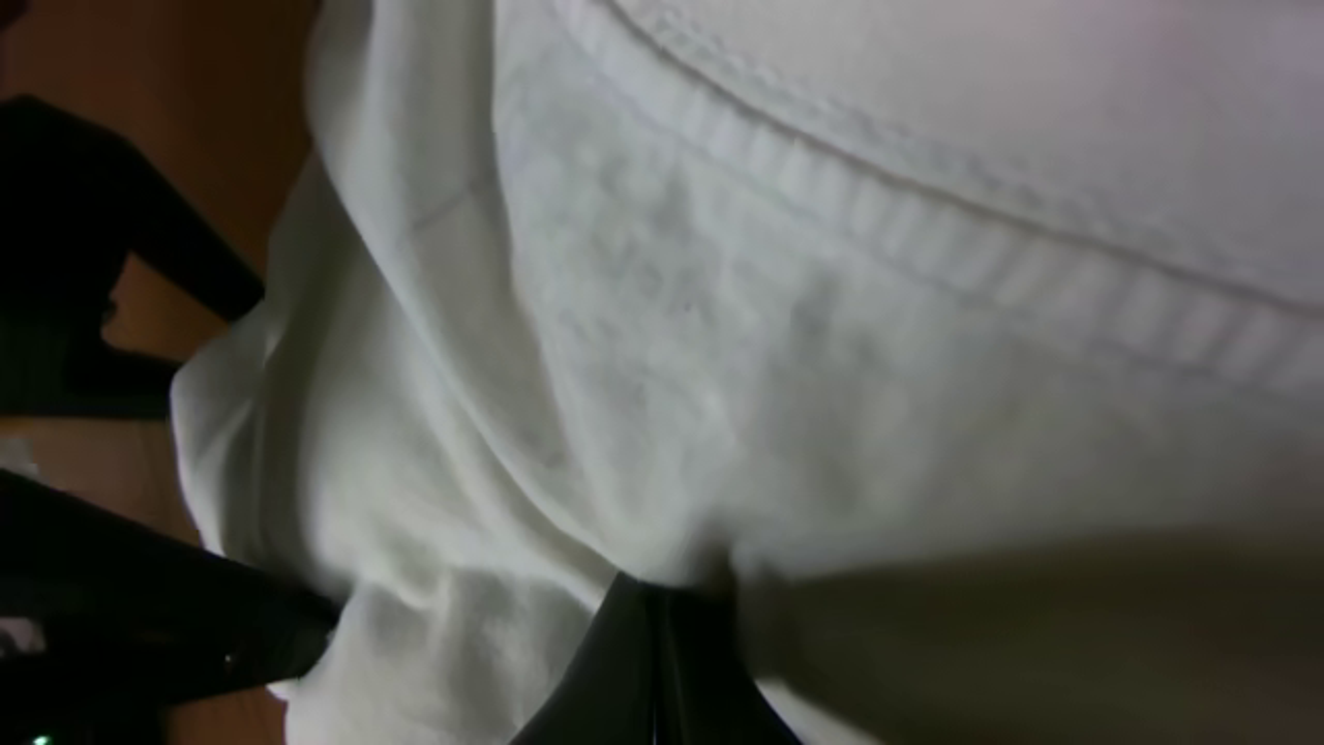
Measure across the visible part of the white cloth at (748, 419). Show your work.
Actual span ≈ 8.9 cm
Endpoints: (748, 50), (748, 657)
Span in the image = 657 - 50 = 607 px
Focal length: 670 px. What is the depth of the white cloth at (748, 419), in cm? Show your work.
Distance = focal length * actual span / span in the image = 670 * 8.9 / 607 = 9.8 cm
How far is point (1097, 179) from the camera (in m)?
0.075
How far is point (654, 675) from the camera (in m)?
0.071
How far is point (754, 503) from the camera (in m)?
0.097
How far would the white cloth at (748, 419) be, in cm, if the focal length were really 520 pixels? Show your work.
Distance = focal length * actual span / span in the image = 520 * 8.9 / 607 = 7.6 cm
